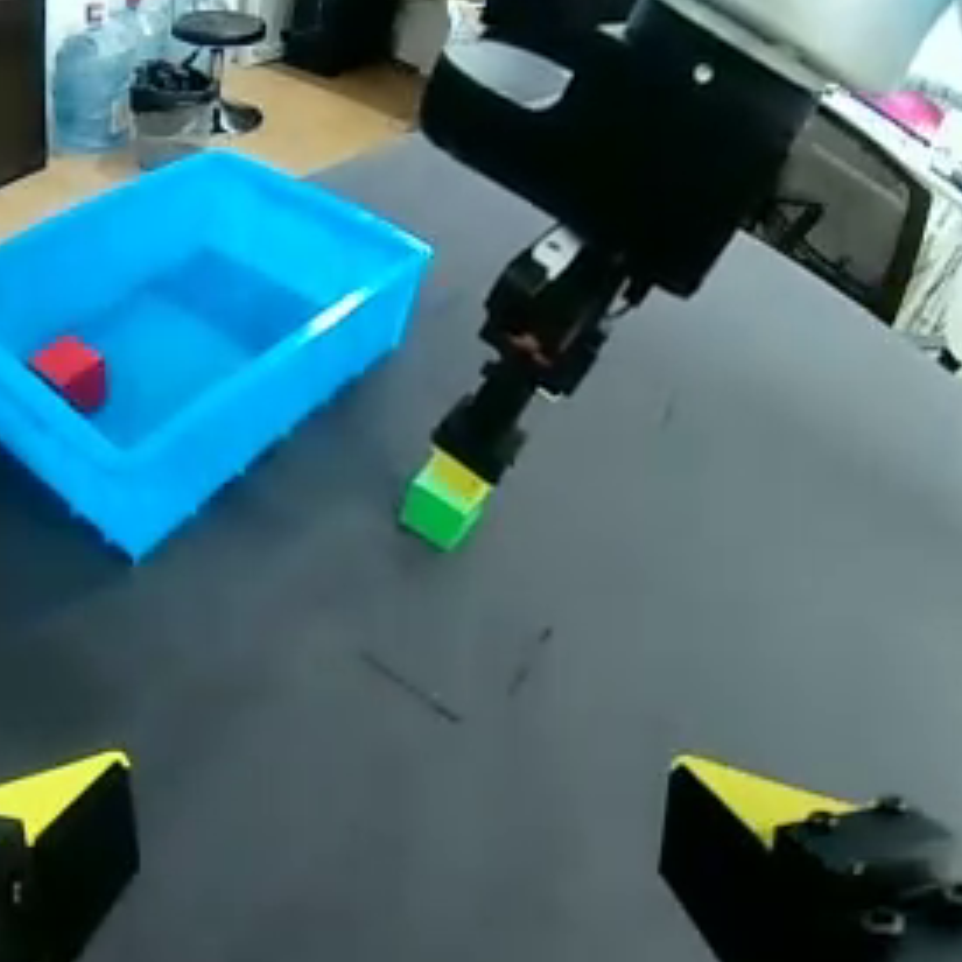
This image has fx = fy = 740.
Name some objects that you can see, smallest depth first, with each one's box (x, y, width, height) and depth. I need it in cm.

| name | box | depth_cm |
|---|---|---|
| red cube | [31, 336, 77, 77] | 33.0 |
| blue water jug | [52, 3, 77, 151] | 171.7 |

